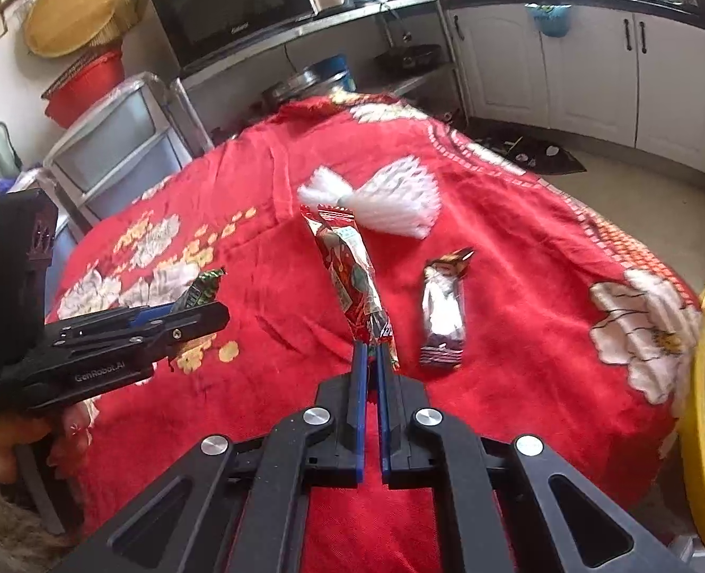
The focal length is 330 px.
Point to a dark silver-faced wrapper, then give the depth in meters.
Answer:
(446,309), 0.179 meters

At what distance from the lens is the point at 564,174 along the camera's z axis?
1.059 meters

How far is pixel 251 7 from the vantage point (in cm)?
58.2

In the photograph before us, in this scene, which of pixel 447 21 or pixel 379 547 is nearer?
pixel 379 547

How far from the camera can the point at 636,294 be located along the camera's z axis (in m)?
0.135

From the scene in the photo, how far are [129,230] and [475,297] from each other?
0.609 metres

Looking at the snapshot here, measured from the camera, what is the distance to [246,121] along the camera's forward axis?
1.035 metres

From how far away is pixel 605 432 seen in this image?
109mm

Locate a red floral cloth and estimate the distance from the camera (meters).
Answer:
(267, 190), 0.382 meters

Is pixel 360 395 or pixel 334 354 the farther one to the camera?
pixel 334 354

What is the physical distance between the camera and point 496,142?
1.309 meters

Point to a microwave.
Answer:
[231,3]

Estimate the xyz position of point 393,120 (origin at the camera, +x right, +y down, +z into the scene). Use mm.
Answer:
(55, -231, 410)

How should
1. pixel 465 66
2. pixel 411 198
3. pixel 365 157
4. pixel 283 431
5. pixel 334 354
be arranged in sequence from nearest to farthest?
pixel 283 431 → pixel 334 354 → pixel 411 198 → pixel 365 157 → pixel 465 66

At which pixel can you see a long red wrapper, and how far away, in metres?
(351, 274), 0.153 metres

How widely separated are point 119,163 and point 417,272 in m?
0.867

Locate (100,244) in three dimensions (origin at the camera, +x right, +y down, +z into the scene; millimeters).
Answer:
(-537, -81, 534)

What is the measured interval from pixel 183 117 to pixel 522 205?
2.874ft

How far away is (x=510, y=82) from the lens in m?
1.112

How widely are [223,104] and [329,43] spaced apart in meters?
0.576

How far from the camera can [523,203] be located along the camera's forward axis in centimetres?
22.8
